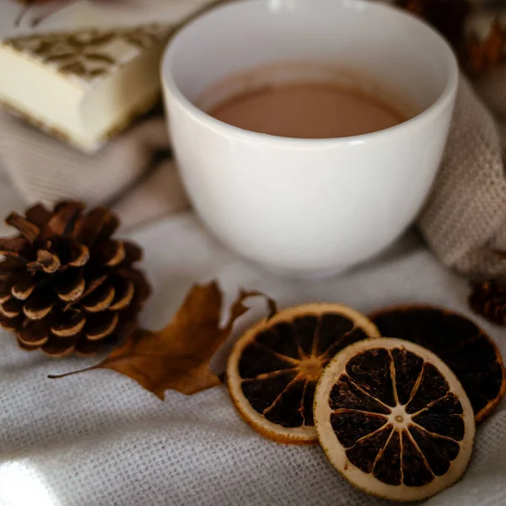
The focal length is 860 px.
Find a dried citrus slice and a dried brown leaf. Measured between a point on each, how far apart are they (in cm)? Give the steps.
Dried citrus slice: at (393, 418), depth ≈ 27.7 cm
Dried brown leaf: at (180, 344), depth ≈ 31.5 cm
Offset in the image plane ≈ 7.4 cm
Depth offset = 31.5 - 27.7 = 3.8 cm
Total distance = √(offset in the image plane² + depth offset²) = √(7.4² + 3.8²) = 8.3 cm
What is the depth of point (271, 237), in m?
0.310
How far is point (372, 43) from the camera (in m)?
0.351
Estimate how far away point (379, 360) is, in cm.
28.9
